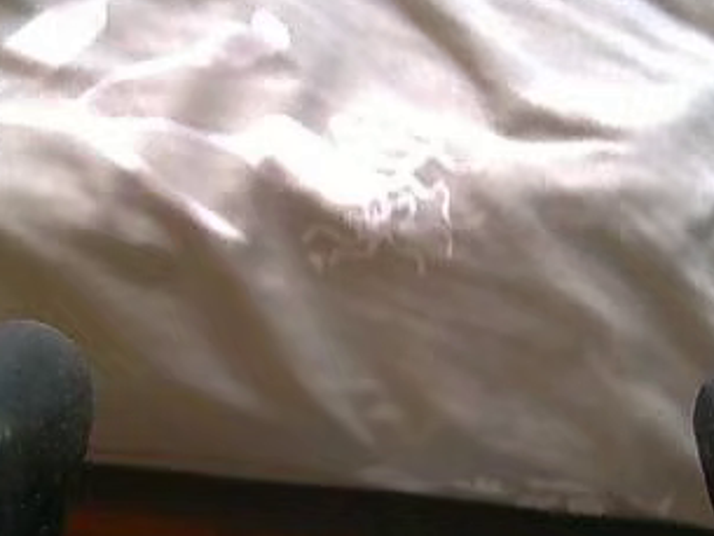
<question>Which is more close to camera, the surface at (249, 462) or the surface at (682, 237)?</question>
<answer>The surface at (682, 237).</answer>
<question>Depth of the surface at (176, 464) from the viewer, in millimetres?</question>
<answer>358 mm.</answer>
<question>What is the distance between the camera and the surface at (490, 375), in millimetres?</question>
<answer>316 mm.</answer>
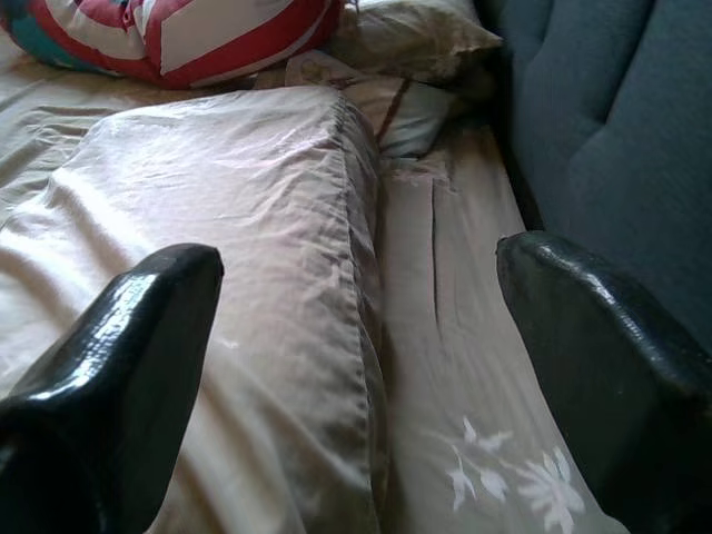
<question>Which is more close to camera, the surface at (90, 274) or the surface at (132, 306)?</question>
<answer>The surface at (132, 306).</answer>
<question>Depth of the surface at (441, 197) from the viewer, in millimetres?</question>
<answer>635 mm.</answer>
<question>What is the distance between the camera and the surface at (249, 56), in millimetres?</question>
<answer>748 mm.</answer>
